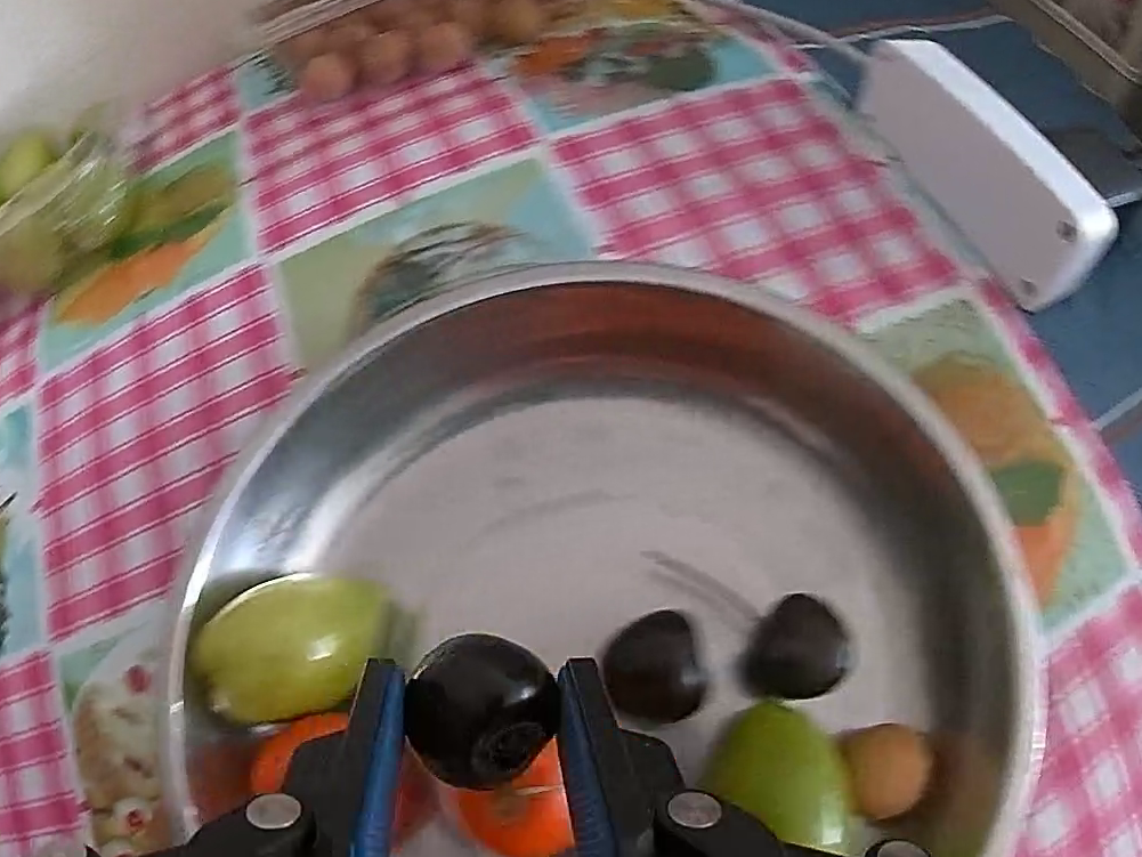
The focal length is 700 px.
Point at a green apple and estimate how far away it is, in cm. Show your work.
Location: (294, 647)
Edges: (272, 579), (309, 713)
Span in pixels = √((309 - 272)² + (713 - 579)²) = 139 px
Real span ≈ 3.6 cm
Distance = focal length · real span / span in pixels = 700 · 3.6 / 139 = 18.1 cm
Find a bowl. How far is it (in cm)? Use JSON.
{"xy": [591, 322], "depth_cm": 19.9}
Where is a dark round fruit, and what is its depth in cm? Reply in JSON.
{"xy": [483, 721], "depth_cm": 10.8}
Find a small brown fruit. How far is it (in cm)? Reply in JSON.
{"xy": [888, 767], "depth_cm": 13.8}
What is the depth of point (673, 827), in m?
0.07
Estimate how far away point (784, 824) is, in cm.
13.1
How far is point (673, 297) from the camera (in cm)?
18.7
